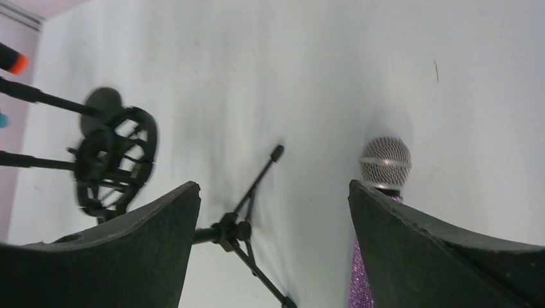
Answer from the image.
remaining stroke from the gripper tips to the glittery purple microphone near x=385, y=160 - 8.0 cm
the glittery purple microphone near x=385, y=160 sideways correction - Right 10.5 cm
